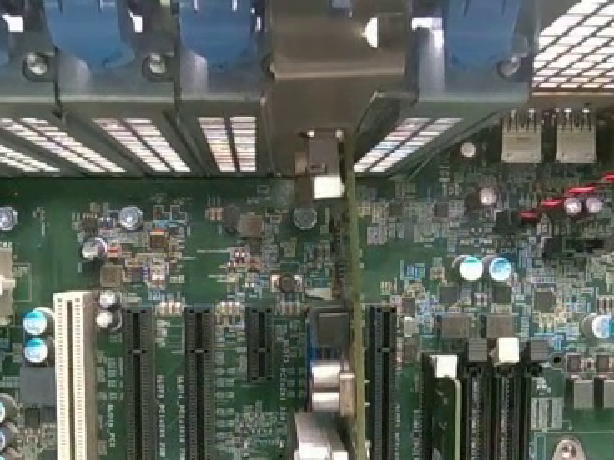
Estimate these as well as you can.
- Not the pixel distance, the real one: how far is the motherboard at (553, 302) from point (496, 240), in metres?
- 0.029 metres.
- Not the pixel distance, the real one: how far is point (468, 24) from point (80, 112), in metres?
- 0.069 metres.
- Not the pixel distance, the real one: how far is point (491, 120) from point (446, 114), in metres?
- 0.013 metres.
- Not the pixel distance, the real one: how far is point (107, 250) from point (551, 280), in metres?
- 0.152 metres.
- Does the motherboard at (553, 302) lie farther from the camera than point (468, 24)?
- Yep.
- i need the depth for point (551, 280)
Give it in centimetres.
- 22.9 centimetres.
